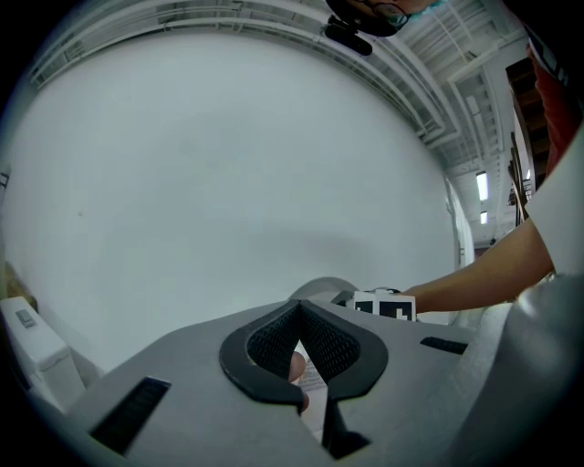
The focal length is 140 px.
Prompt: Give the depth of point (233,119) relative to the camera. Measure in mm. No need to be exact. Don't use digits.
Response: Three hundred thirty-one millimetres.

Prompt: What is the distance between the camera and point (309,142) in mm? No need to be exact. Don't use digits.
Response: Four hundred sixteen millimetres.

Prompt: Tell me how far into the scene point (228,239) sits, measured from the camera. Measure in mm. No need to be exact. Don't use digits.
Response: Two hundred eighty-six millimetres.

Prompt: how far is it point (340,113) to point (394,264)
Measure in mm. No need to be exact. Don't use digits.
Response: Seven hundred thirty-three millimetres.

